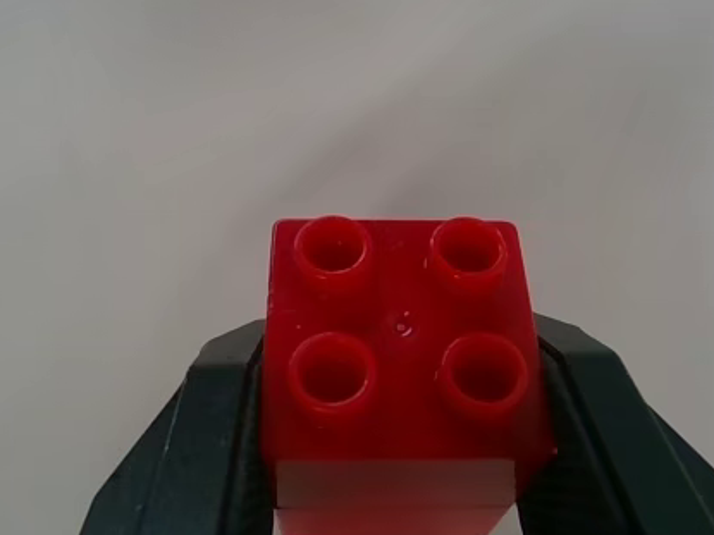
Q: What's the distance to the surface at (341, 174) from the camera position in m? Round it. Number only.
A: 0.16
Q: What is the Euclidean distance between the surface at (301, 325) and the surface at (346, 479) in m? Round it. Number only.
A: 0.02
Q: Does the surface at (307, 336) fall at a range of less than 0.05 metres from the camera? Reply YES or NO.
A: NO
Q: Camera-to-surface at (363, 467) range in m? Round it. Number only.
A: 0.07
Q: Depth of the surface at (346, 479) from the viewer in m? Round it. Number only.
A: 0.08
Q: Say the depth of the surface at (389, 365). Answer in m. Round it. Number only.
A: 0.08
